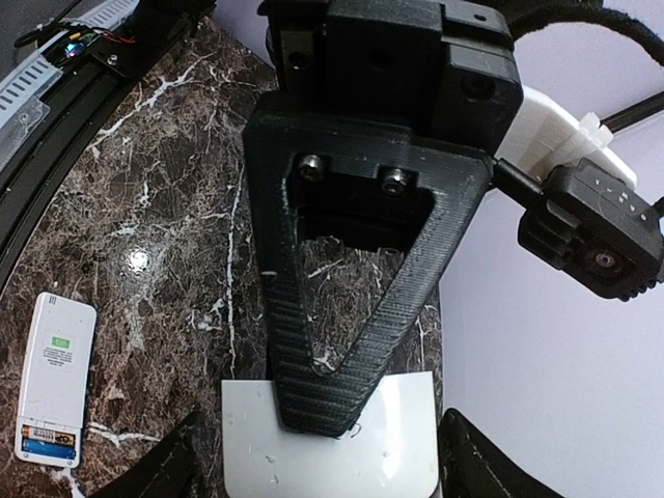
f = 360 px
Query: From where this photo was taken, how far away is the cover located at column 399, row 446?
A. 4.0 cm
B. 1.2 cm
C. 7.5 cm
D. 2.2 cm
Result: C. 7.5 cm
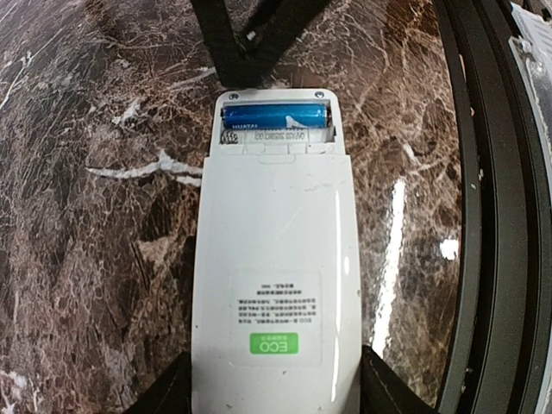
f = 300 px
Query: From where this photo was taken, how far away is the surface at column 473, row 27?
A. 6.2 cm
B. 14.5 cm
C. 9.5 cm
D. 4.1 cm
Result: B. 14.5 cm
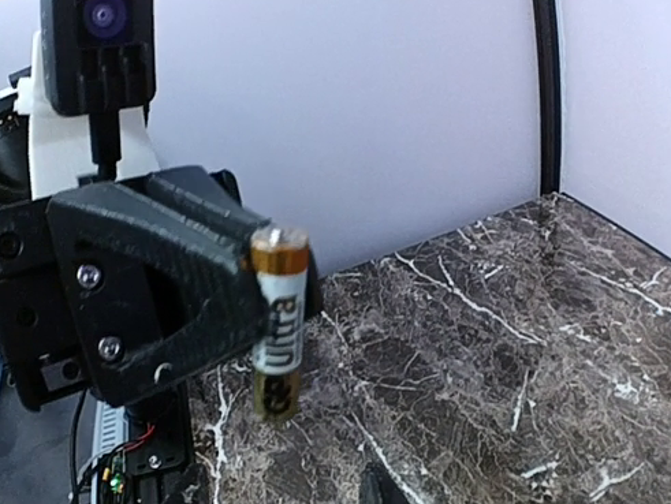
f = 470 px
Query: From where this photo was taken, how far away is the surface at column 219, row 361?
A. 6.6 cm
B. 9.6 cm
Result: B. 9.6 cm
